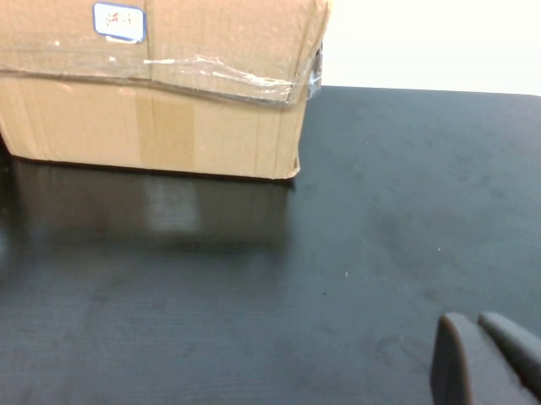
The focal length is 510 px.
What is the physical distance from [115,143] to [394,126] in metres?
0.32

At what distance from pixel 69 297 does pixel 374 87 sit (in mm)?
501

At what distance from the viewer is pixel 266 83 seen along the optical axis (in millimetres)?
415

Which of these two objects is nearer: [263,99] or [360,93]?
[263,99]

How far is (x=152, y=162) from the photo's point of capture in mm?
493

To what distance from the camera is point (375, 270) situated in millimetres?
439

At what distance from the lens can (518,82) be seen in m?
0.74

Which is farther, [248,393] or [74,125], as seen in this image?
[74,125]

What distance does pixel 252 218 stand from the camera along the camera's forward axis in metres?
0.47

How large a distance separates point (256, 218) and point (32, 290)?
0.633 feet

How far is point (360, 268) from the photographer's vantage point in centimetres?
43.9

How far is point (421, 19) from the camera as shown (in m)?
0.70

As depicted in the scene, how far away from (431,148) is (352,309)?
0.26m

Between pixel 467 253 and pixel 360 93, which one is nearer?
pixel 467 253

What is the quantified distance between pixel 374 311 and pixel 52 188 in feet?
1.00

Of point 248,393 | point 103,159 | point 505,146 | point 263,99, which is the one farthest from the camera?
point 505,146

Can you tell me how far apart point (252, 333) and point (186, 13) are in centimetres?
24.1

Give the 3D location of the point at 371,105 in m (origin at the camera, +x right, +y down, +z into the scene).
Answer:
(0.126, -0.133, 0.633)

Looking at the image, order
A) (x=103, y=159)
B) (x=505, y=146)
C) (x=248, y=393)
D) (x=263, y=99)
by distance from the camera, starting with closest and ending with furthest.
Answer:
(x=248, y=393)
(x=263, y=99)
(x=103, y=159)
(x=505, y=146)

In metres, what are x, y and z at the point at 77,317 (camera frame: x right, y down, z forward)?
(-0.141, 0.077, 0.379)

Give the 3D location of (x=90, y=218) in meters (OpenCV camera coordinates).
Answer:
(-0.155, 0.005, 0.450)

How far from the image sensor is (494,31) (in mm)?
718

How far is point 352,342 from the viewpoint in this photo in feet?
1.26
